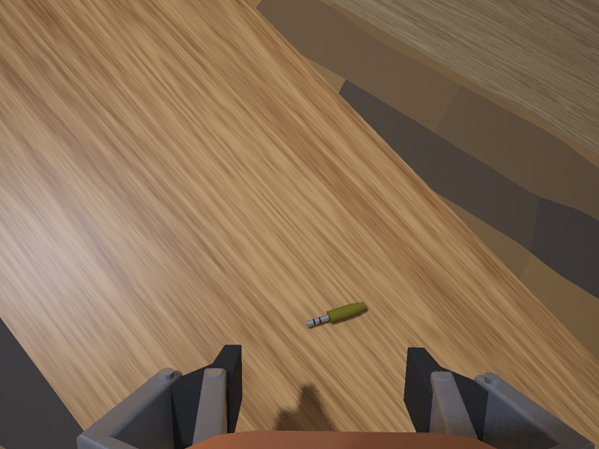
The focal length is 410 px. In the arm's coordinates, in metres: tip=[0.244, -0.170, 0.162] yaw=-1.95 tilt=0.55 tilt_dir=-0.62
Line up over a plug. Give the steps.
Plug: pixel (339, 313)
Where the gripper would land: (294, 367)
Error right in the image ≈ 0.024 m
Error up in the image ≈ 0.029 m
Image right, in the arm's axes = (cos(yaw), sin(yaw)) = (cos(-1.95), sin(-1.95)) = (-0.370, -0.929)
Image up, in the arm's axes = (-sin(yaw), cos(yaw)) = (0.929, -0.370)
Move = error right * image right + error up * image up = 0.024 * (-0.370, -0.929) + 0.029 * (0.929, -0.370) = (0.018, -0.033) m
New position = tip + move = (0.244, -0.170) + (0.018, -0.033) = (0.262, -0.203) m
Distance to move = sqrt(0.018^2 + (-0.033)^2) = 0.038 m
Lined up before the move (within 0.02 m)? 0.038 >= 0.02, so no
